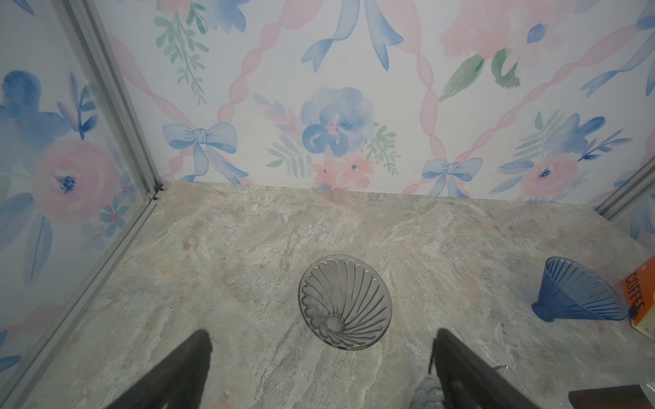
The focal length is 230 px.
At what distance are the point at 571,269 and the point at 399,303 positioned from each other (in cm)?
27.8

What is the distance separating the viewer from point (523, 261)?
0.47m

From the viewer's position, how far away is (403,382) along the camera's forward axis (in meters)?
0.29

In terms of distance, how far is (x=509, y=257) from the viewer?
46.8cm

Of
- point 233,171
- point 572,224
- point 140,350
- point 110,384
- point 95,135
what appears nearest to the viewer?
point 110,384

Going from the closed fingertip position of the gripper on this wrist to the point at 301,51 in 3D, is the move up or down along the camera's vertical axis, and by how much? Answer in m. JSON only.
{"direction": "up", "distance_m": 0.305}

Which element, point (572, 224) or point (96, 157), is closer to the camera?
point (96, 157)

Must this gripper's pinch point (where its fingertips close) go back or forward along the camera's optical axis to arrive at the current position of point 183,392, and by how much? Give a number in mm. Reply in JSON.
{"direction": "back", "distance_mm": 17}

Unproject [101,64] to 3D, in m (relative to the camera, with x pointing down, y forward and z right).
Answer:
(-0.216, 0.364, -0.352)

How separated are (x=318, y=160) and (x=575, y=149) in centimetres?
61.3

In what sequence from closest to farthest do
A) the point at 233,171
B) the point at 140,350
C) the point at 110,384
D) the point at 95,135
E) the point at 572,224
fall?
the point at 110,384, the point at 140,350, the point at 95,135, the point at 233,171, the point at 572,224

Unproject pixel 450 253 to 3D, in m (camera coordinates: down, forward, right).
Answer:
(0.082, 0.456, 0.255)

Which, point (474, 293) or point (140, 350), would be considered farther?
point (474, 293)

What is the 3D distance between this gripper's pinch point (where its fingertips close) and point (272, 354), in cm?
24.0

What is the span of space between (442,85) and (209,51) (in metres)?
0.43

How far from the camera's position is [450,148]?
0.52 meters

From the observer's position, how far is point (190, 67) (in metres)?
0.40

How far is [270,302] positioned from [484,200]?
0.60m

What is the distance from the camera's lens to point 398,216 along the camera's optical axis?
516mm

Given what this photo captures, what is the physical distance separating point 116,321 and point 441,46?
24.92 inches

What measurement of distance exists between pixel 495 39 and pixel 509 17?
29 millimetres

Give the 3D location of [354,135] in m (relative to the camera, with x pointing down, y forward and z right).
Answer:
(-0.147, 0.491, 0.068)

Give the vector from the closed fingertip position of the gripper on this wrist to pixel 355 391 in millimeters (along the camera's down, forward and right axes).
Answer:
(153, 180, 41)

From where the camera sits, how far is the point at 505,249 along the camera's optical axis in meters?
0.48

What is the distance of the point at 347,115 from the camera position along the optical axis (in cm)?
46.4

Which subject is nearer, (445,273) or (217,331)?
(217,331)

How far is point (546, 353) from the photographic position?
0.34 metres
